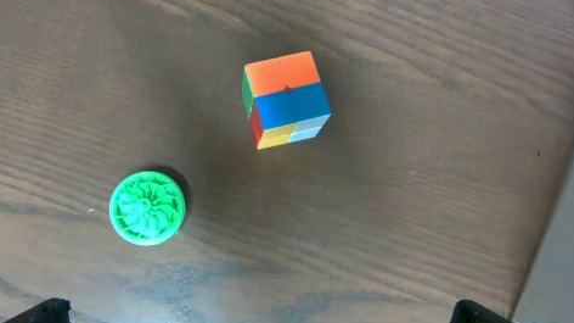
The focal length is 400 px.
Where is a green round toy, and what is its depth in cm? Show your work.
Position in the image: (148, 209)
Edge pixels: (110, 208), (186, 208)
Size in the image = 186 - 110 = 76 px
Actual size ≈ 5.2 cm
Depth = focal length * actual size / size in the image = 400 * 5.2 / 76 = 27.4 cm
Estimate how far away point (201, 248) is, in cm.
29.4
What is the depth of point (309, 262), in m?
0.299
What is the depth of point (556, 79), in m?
0.350
